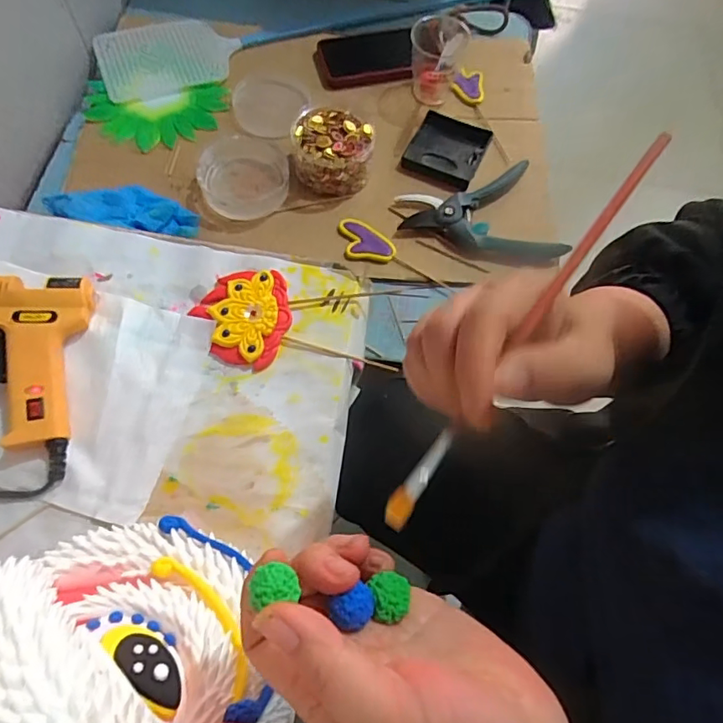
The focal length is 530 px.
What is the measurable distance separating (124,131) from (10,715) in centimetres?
65.9

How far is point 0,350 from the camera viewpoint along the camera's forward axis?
369 millimetres

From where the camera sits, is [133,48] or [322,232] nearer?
[322,232]

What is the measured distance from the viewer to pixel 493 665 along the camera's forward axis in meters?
0.200

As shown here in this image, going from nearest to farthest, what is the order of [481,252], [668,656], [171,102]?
[668,656] < [481,252] < [171,102]

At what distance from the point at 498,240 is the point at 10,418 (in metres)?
0.507

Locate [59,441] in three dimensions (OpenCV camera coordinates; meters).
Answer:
(-0.205, 0.054, 0.359)

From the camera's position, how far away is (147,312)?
1.338 ft

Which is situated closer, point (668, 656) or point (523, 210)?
point (668, 656)

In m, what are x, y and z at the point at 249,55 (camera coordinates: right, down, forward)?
(-0.157, -0.427, 0.741)

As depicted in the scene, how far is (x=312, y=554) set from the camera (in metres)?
0.211

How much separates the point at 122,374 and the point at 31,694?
9.20 inches

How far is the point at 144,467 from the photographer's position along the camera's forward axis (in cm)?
36.5

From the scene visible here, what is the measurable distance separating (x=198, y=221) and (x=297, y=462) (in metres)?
0.367

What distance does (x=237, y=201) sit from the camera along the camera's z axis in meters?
0.624

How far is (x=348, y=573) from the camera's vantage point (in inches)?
7.97

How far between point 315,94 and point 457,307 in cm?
61.4

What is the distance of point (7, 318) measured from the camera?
370mm

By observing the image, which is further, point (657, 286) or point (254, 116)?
point (254, 116)

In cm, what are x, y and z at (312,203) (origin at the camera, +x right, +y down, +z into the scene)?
(-6.0, -19.3, 64.5)

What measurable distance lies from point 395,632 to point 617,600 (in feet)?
0.344

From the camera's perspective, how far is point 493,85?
2.446 ft

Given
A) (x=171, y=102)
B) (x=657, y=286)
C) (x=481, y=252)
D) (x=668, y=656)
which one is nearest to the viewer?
(x=668, y=656)
